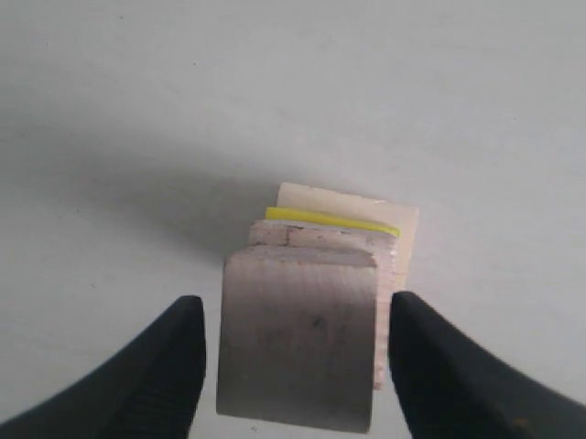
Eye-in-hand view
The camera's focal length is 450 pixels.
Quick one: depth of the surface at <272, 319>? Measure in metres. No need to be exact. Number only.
0.12
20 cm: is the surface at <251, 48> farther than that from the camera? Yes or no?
Yes
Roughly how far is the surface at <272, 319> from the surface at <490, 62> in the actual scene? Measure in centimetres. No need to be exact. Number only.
28
